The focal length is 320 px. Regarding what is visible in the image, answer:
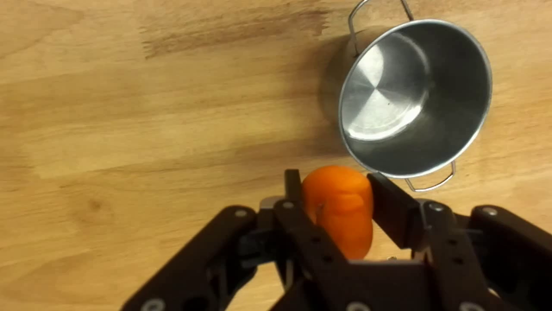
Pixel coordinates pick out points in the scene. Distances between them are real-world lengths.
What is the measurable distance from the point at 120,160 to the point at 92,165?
0.075 feet

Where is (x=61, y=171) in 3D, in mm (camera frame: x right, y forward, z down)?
(-175, 258, 12)

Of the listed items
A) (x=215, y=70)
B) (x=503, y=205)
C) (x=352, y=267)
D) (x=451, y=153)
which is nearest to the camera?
(x=352, y=267)

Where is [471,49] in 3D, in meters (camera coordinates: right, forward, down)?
(0.123, 0.201, -0.068)

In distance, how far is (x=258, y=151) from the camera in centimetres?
26.5

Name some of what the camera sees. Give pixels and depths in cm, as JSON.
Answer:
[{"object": "orange rubber duck", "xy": [343, 207], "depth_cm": 14.4}]

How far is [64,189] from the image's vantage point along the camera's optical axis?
0.264 metres

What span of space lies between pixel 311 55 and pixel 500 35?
0.148 m

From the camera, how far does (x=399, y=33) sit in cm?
22.7

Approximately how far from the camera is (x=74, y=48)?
226mm

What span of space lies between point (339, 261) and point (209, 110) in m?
0.188

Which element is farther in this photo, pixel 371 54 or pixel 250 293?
pixel 250 293

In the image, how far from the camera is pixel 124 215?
0.277 meters

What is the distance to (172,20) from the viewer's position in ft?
0.735

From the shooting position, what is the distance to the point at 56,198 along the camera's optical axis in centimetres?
26.6

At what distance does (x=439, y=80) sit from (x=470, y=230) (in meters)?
0.160

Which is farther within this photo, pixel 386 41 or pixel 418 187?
pixel 418 187

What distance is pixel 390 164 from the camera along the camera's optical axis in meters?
0.227
